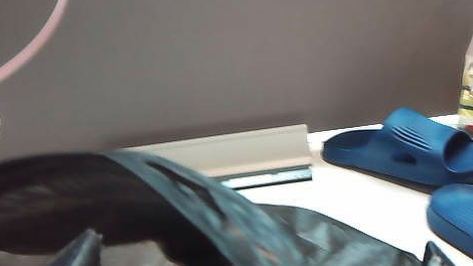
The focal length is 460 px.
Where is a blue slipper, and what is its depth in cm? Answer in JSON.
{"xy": [415, 149], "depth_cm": 61.9}
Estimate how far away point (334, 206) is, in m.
0.618
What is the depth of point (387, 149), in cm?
64.7
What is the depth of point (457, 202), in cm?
54.2
